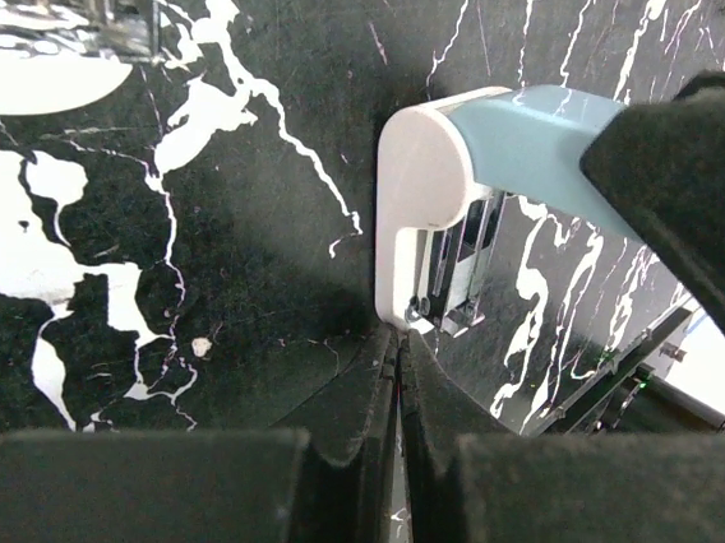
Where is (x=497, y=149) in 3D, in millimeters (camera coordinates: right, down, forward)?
(25, -22, 100)

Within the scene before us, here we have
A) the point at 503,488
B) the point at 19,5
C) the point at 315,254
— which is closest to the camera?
the point at 503,488

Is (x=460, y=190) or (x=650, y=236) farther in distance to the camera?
(x=460, y=190)

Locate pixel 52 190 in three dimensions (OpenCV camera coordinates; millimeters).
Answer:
(-45, -12, 83)

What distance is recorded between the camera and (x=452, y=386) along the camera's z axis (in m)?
0.10

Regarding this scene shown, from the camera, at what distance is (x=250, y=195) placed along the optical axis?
0.348ft

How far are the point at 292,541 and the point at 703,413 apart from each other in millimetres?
361

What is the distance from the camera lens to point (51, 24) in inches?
2.93

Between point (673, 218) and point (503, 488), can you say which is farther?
point (673, 218)

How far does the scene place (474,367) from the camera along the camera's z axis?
20.1 centimetres

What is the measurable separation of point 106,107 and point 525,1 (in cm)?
10.1

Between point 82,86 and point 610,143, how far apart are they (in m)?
0.07

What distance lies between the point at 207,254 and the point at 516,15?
94mm

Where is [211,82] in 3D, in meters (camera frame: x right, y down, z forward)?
(-0.024, -0.031, 0.092)

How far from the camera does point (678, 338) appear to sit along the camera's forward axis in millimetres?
394

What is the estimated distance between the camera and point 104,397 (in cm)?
10.4

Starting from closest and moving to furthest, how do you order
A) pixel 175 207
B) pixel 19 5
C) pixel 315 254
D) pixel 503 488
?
pixel 503 488, pixel 19 5, pixel 175 207, pixel 315 254

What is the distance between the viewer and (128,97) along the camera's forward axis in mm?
85

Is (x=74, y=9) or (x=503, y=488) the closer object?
(x=503, y=488)

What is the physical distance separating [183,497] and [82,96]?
0.07 m

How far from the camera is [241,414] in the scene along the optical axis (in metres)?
0.13

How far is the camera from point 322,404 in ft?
0.30

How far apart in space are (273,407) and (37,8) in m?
0.09
